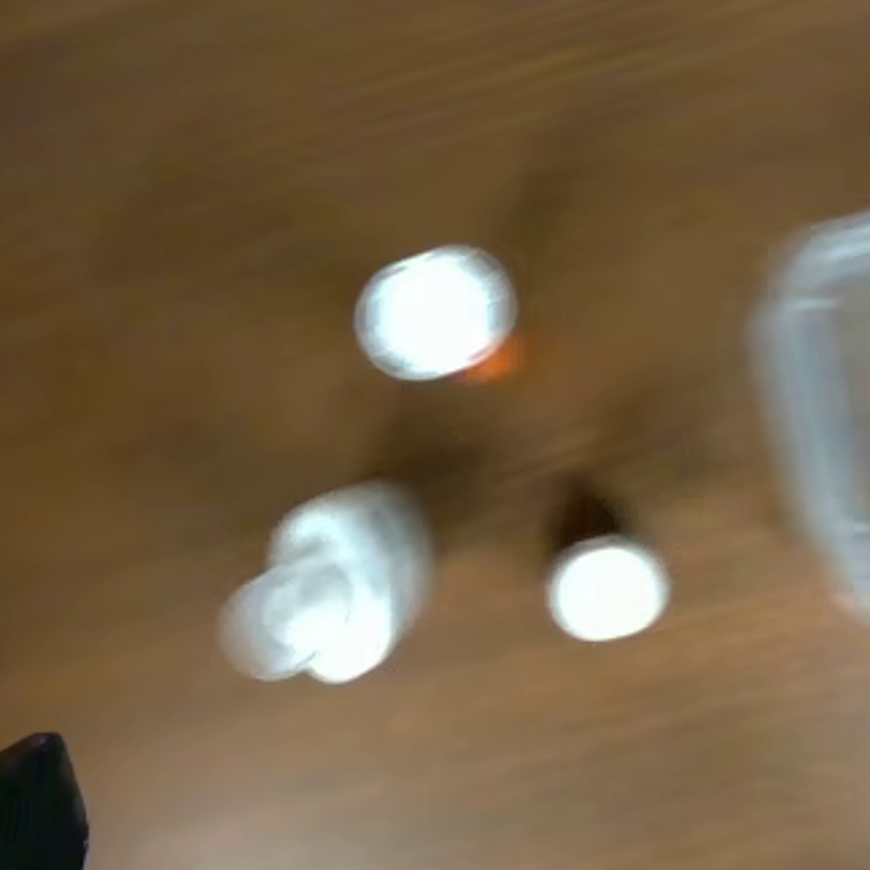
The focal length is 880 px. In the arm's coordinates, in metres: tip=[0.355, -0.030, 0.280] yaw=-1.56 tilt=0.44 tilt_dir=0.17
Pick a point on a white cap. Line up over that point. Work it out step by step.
White cap: at (607, 596)
Going straight down, the gripper lands at: (561, 530)
Error right in the picture: about 0.017 m
Error up in the picture: about -0.010 m
Picture right, in the arm's axes = (cos(yaw), sin(yaw)) = (cos(-1.56), sin(-1.56)) = (0.011, -1.000)
Picture up, in the arm's axes = (-sin(yaw), cos(yaw)) = (1.000, 0.011)
Move = error right * picture right + error up * picture up = 0.017 * (0.011, -1.000) + (-0.010) * (1.000, 0.011) = (-0.010, -0.017) m
New position = tip + move = (0.355, -0.030) + (-0.010, -0.017) = (0.345, -0.047) m
Distance to move = sqrt((-0.010)^2 + (-0.017)^2) = 0.01972 m
Lined up before moving (within 0.02 m)? 0.01972 < 0.02, so yes
